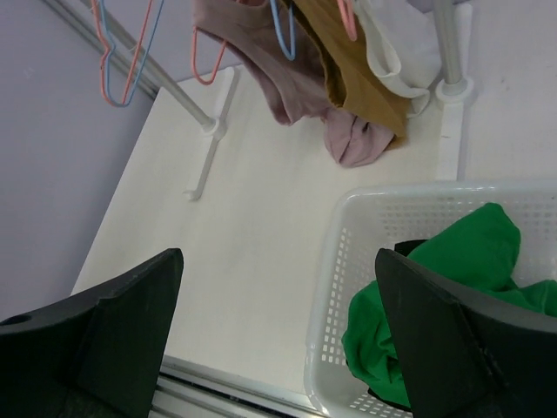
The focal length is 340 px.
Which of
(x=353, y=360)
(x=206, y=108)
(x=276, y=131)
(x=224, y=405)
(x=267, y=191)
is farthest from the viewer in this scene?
(x=206, y=108)

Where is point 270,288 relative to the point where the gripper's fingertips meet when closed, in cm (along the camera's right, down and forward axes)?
(-1.7, 10.4, 40.8)

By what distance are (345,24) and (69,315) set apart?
11.24 inches

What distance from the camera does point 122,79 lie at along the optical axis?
970 millimetres

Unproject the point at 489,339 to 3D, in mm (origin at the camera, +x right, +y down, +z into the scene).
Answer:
(43, 26, 69)

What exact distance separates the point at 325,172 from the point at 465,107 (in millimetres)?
239

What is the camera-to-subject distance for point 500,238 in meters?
0.34

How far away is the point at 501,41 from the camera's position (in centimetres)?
55.0

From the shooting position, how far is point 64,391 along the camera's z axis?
0.230ft

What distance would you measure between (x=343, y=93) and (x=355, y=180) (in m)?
0.17

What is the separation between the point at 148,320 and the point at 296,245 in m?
0.46

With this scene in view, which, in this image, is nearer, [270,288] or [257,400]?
[257,400]

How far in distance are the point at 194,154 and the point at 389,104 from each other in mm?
485

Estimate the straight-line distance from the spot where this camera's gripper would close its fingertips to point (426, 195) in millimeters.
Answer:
300

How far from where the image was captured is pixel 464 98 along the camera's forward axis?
1.678 ft

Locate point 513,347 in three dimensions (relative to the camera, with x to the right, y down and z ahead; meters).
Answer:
(0.043, 0.025, 0.062)

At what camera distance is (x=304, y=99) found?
0.51 meters

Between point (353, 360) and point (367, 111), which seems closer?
point (353, 360)

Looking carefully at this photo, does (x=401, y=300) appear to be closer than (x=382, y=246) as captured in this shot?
Yes

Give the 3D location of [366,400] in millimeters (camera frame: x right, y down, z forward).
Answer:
(91, 202, 365)

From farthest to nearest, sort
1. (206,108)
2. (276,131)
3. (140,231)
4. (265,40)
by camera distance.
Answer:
1. (206,108)
2. (140,231)
3. (276,131)
4. (265,40)

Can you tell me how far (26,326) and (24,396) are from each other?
0.50 inches

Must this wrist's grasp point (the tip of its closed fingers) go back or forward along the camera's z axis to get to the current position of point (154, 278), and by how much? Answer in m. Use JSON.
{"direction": "back", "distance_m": 0.032}

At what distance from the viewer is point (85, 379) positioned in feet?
0.25

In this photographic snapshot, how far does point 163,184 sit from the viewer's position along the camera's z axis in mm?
815

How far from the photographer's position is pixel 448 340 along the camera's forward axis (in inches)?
3.39

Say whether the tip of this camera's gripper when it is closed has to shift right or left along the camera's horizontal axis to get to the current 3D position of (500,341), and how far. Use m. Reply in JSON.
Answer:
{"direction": "right", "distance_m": 0.044}
